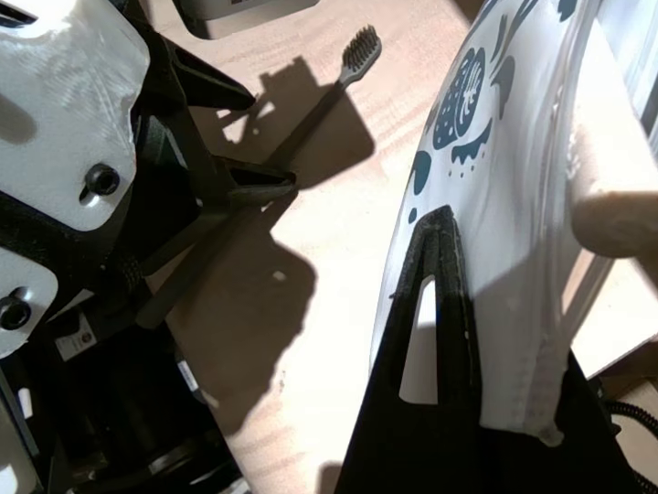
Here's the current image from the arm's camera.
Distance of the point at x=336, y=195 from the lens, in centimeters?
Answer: 28.7 centimeters.
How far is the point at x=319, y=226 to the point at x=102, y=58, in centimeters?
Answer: I'd say 18.7 centimeters.
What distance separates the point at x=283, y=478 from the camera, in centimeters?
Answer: The camera is 25.9 centimeters from the point at x=283, y=478.
